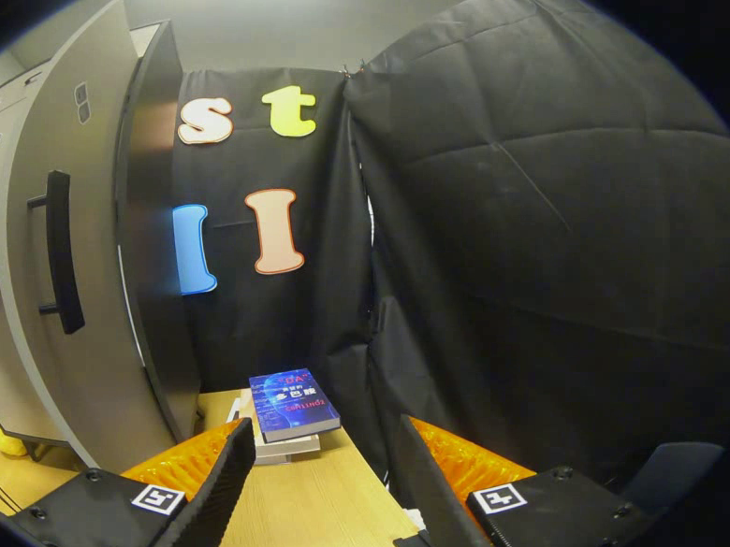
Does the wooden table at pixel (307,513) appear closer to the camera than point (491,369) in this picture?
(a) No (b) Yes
(b)
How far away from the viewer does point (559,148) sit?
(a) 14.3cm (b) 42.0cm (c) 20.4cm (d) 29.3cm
(b)
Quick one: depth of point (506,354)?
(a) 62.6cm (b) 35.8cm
(a)
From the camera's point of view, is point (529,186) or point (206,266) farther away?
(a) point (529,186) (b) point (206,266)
(b)
